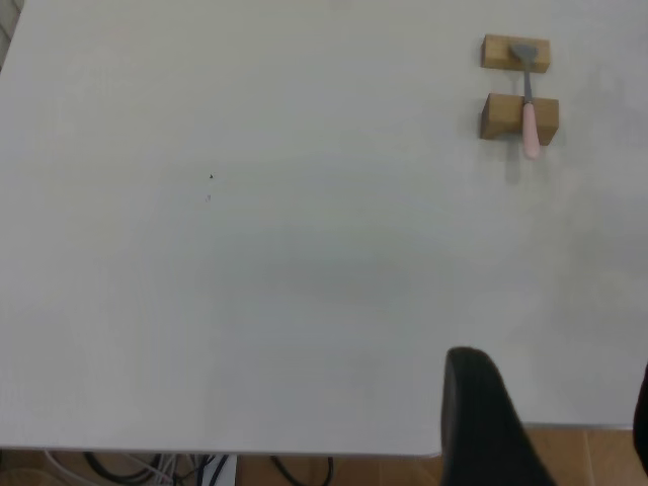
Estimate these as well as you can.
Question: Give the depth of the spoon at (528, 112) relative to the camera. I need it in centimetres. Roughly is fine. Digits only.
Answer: 54

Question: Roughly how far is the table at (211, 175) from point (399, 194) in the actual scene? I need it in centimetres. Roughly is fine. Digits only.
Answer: 17

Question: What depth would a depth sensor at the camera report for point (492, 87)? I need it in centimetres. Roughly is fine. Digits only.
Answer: 61

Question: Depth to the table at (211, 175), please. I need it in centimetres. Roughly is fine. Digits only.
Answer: 56

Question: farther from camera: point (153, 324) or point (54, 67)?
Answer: point (54, 67)

